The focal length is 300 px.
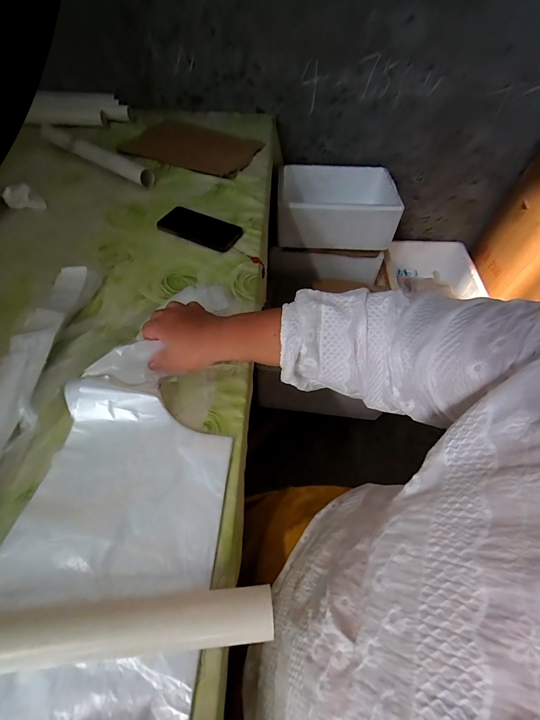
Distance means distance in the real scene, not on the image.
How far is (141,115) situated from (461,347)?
1.078 meters

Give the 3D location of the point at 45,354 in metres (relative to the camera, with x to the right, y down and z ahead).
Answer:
(-0.313, -0.008, 0.422)

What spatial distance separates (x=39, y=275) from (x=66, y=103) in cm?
59.6

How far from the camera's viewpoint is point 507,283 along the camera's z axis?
1196 millimetres

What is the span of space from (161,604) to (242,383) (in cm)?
25.1

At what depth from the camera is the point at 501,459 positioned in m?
0.191

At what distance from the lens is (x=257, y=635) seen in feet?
0.854

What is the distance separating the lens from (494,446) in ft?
0.649

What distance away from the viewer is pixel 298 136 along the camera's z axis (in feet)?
3.201

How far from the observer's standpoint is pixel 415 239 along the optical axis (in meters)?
1.380

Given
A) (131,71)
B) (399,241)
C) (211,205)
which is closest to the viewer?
(211,205)

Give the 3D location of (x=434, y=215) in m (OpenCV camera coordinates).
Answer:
(0.694, -0.610, 1.282)

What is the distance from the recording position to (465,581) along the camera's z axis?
0.170 m

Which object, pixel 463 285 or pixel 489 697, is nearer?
pixel 489 697

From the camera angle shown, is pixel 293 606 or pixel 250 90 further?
pixel 250 90

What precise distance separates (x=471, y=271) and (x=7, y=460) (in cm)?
153.8

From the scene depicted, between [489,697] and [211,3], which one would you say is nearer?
[489,697]

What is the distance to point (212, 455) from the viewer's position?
0.370m

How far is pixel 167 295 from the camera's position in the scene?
520 mm

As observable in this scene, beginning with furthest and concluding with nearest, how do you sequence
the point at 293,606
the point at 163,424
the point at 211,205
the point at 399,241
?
1. the point at 399,241
2. the point at 211,205
3. the point at 163,424
4. the point at 293,606

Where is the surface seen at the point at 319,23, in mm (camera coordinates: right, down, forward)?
(126, -863, 778)

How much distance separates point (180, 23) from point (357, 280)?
0.842 m

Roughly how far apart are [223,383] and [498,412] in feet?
1.040
